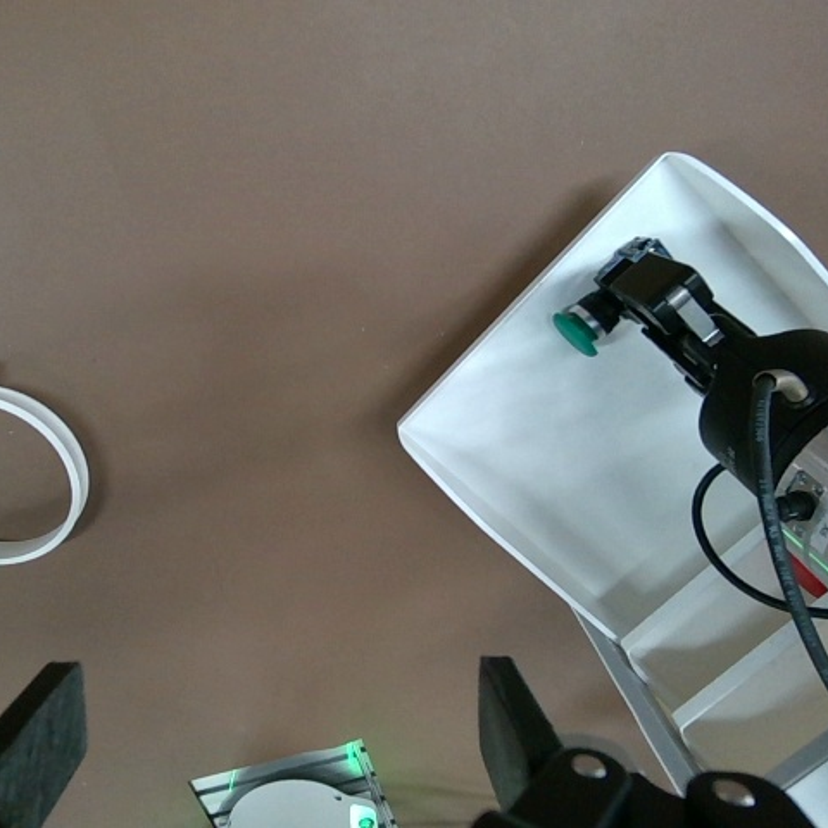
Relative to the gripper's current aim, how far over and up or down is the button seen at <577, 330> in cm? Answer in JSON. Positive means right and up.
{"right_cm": 17.3, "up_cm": 9.8}
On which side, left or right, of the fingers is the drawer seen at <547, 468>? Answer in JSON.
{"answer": "right"}
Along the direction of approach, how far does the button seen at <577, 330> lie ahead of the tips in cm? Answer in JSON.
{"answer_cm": 28.1}
